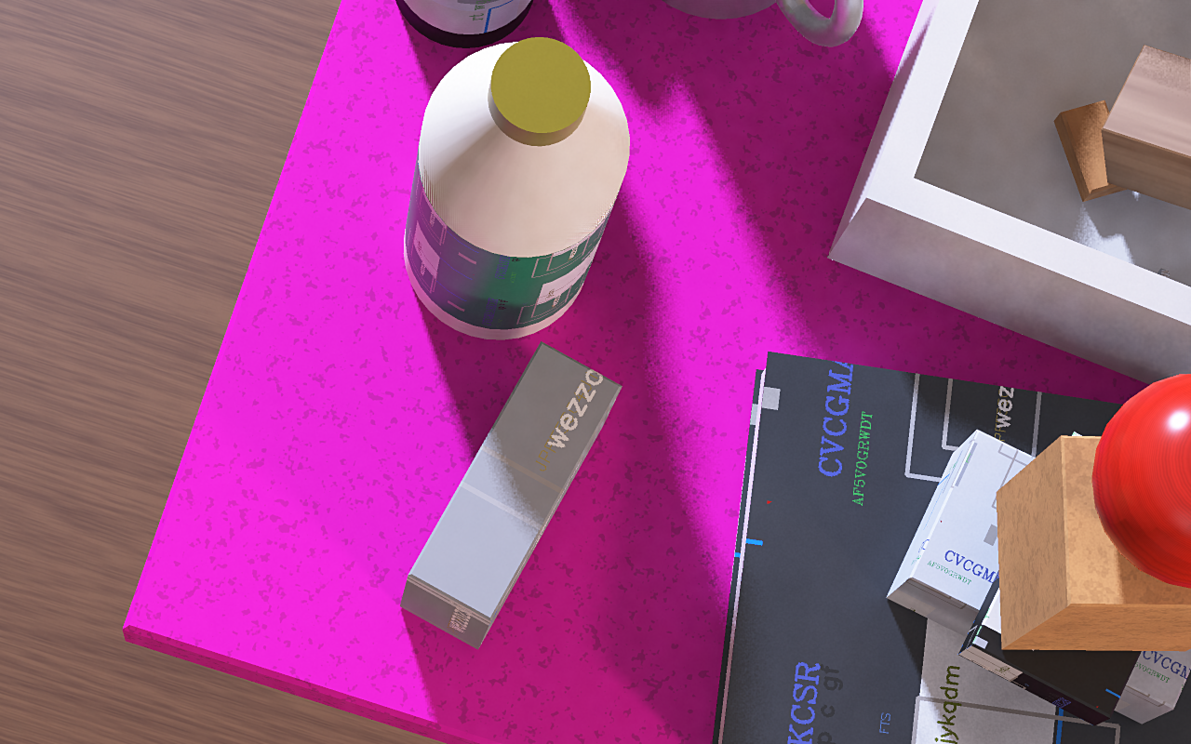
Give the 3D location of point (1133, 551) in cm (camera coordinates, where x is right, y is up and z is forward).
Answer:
(15.2, -5.1, 89.2)

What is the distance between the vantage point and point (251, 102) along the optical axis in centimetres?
178.9

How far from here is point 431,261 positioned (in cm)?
105.0

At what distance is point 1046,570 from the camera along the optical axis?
3.109 ft

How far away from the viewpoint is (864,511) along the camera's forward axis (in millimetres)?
1074

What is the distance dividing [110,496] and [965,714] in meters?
0.775

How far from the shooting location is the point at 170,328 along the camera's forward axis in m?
1.754

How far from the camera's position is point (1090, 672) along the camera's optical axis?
1.006m

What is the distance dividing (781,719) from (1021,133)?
237 mm

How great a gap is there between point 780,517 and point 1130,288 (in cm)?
14.0

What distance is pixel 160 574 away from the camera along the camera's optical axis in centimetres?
107.1

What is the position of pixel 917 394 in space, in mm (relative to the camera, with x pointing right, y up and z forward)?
(111, -8, 1085)

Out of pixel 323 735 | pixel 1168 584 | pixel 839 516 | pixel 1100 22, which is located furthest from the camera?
pixel 323 735

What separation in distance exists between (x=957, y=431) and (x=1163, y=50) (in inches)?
6.87

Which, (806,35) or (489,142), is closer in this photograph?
(489,142)

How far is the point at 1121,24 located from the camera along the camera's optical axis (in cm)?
115.2

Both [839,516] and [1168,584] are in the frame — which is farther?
[839,516]

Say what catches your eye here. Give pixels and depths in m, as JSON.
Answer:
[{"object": "box", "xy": [509, 495], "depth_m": 1.025}]
